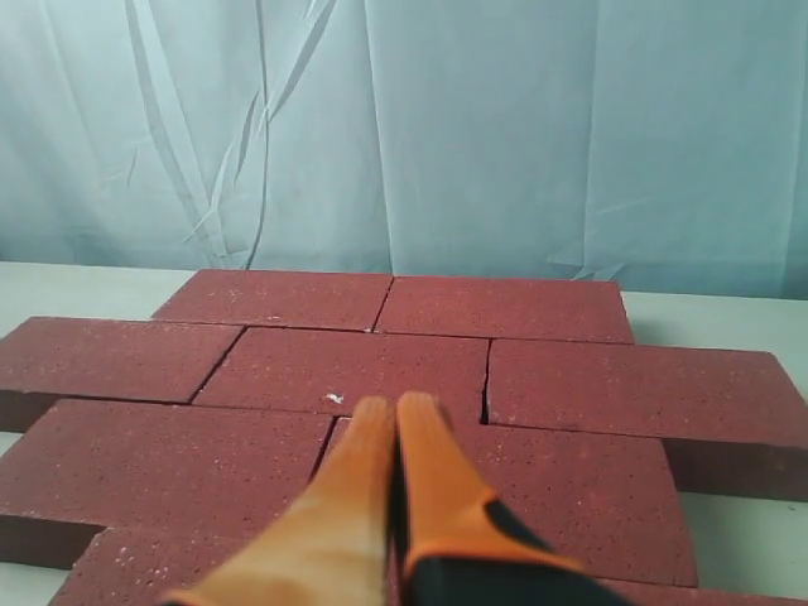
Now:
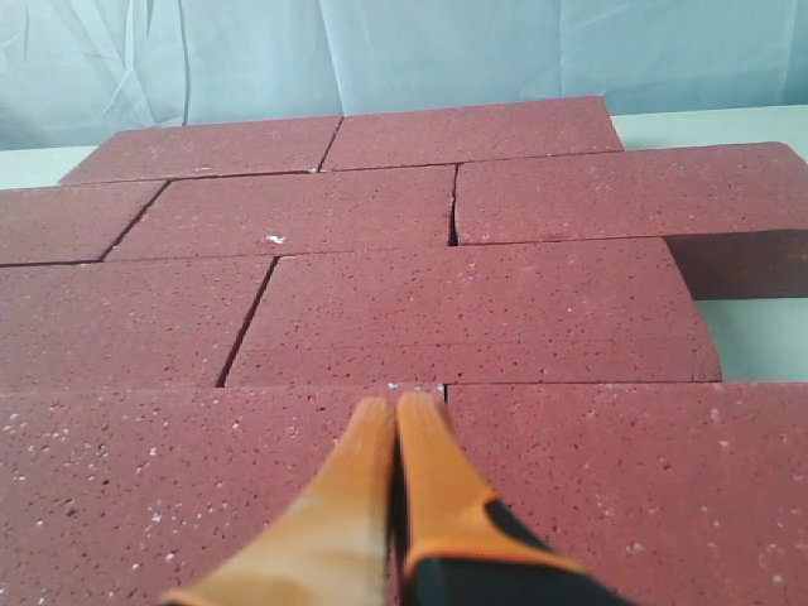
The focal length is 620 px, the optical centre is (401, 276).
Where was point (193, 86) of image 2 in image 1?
[265, 227]
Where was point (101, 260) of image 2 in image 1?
[190, 403]
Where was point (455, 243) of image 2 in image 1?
[486, 421]
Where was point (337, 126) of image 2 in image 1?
[389, 286]
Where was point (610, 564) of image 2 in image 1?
out of view
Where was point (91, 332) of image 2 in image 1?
[183, 475]
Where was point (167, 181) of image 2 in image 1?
[244, 327]
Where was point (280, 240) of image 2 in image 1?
[339, 400]
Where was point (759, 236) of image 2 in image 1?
[742, 447]
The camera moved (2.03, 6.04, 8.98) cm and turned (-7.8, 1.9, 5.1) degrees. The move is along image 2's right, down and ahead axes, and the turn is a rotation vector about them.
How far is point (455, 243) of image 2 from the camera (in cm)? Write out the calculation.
In image 1: (486, 421)
Lens distortion: small
Without the rotation = (486, 421) rotated by (7.8, -1.9, -5.1) degrees = (472, 327)
Parallax in y = 327 − 243 = 84 px
Pixels from centre = 327 − 276 = 51 px
Depth = (focal length × move down − pixels from centre × move ahead) ÷ parallax = (620 × 6.04 − 51 × 8.98) ÷ 84 = (3744.8 − 457.98) ÷ 84 = 3286.82 ÷ 84 = 39.1 cm
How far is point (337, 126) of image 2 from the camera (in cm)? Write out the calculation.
In image 1: (389, 286)
Lens distortion: small
Without the rotation = (389, 286) rotated by (7.8, -1.9, -5.1) degrees = (365, 203)
Parallax in y = 203 − 126 = 77 px
Pixels from centre = 203 − 276 = -73 px
Depth = (focal length × move down − pixels from centre × move ahead) ÷ parallax = (620 × 6.04 − (-73) × 8.98) ÷ 77 = (3744.8 − (-655.54)) ÷ 77 = 4400.34 ÷ 77 = 57.1 cm
